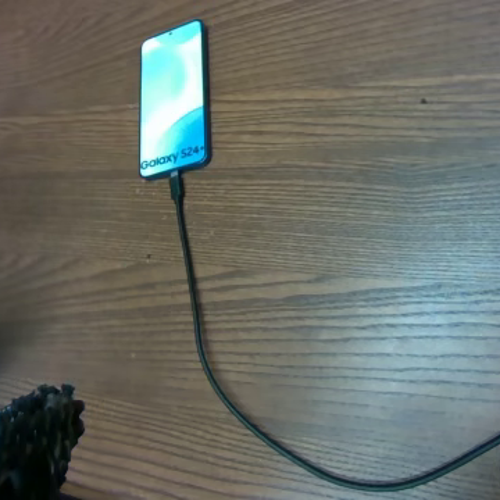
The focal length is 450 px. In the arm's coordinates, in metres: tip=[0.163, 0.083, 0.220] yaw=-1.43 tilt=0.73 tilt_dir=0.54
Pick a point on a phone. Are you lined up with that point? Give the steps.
Phone: at (175, 145)
Where the gripper would land if lowered straight down: (410, 373)
Gap right in the image ≈ -0.204 m
Gap up in the image ≈ 0.200 m
Image right, in the arm's axes = (cos(yaw), sin(yaw)) = (cos(-1.43), sin(-1.43)) = (0.140, -0.990)
Image up, in the arm's axes = (-sin(yaw), cos(yaw)) = (0.990, 0.140)
Move = gap right × image right + gap up × image up = -0.204 × (0.140, -0.990) + 0.200 × (0.990, 0.140) = (0.169, 0.230) m
New position = tip + move = (0.163, 0.083) + (0.169, 0.230) = (0.332, 0.313) m
Length of the move = √(0.169² + 0.230²) = 0.285 m
Lined up (within 0.02 m)? 0.285 ≥ 0.02, so no
